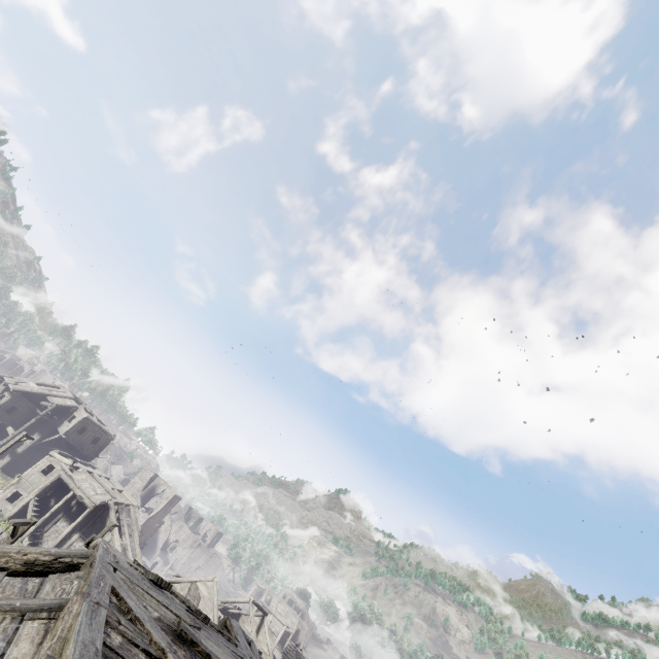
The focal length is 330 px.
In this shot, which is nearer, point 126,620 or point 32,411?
point 126,620

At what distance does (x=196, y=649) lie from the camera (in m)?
6.37

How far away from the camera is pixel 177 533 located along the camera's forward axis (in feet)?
258

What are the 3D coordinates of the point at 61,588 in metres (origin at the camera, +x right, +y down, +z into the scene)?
(-4.52, 4.37, 5.55)

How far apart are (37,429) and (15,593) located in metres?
45.1

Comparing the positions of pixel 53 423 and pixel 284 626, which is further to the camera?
pixel 284 626

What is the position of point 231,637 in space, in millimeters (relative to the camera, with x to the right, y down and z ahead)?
(-2558, 8021, 8570)

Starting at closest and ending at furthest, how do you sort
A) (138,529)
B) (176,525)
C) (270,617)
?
1. (138,529)
2. (270,617)
3. (176,525)

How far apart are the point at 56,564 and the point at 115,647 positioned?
3121 mm

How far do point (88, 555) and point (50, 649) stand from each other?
3.47m

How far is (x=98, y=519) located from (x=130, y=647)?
3389 cm

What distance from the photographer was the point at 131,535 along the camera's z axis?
34844mm

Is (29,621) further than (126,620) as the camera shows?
No

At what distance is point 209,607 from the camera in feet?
100

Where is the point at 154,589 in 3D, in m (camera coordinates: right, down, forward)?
(-3.80, 5.67, 7.18)

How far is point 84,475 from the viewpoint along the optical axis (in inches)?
1236

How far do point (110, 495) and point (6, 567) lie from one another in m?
34.1

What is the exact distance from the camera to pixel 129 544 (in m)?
32.0

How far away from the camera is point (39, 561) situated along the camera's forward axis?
21.7 feet

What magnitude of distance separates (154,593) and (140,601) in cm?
72

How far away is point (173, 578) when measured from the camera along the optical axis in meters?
33.1

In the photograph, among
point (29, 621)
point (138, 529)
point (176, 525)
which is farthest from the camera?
point (176, 525)

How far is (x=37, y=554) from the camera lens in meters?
6.68
